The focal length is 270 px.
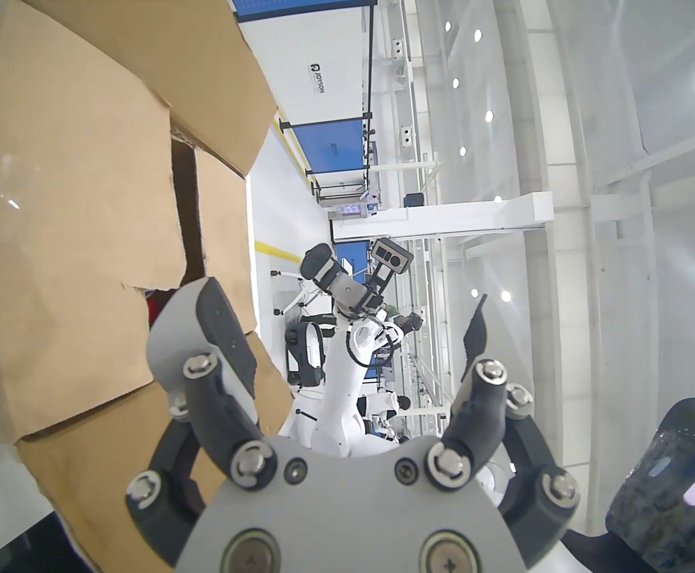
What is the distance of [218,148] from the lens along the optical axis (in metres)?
0.325

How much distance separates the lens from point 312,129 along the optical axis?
3.385 m

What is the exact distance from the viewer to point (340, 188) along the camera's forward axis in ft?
18.701

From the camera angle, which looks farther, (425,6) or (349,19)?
(425,6)

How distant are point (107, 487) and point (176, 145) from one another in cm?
31.3

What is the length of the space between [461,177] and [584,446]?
7.144 meters

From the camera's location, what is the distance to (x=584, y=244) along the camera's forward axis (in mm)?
5359

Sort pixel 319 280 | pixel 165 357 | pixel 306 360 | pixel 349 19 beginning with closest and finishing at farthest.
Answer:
pixel 165 357 → pixel 319 280 → pixel 349 19 → pixel 306 360

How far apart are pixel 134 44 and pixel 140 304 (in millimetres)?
199

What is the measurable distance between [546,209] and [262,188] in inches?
246.23

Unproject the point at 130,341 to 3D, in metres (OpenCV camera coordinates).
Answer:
(-0.155, 0.039, 0.185)

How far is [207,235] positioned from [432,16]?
1065.3 cm

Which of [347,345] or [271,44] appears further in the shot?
[271,44]

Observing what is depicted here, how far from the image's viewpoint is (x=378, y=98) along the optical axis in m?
7.193

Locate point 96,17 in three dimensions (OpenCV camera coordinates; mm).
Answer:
(-169, -179, 154)

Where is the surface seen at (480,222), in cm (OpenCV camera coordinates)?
(341.0, -164.0, 661.7)

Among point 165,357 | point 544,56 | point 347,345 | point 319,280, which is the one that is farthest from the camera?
point 544,56

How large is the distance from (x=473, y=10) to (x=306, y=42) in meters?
7.850

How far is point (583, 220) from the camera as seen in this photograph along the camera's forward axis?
535.5 cm

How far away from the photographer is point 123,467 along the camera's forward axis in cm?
14.9

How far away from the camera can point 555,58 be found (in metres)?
5.590

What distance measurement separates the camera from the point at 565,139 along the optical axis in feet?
18.667

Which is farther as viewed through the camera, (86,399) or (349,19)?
(349,19)
